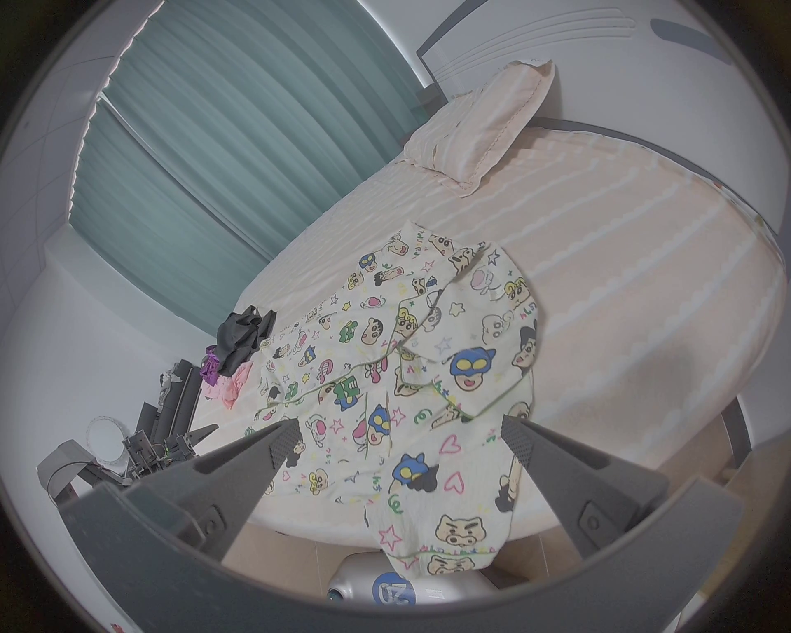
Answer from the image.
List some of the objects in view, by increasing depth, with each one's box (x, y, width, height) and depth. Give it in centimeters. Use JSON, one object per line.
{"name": "white cartoon print shirt", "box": [250, 223, 288, 354], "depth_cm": 26.4}
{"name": "pink cloth", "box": [201, 361, 52, 49], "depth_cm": 55.8}
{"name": "black cloth", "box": [214, 305, 62, 72], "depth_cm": 66.2}
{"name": "purple cloth", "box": [200, 345, 20, 42], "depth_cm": 67.0}

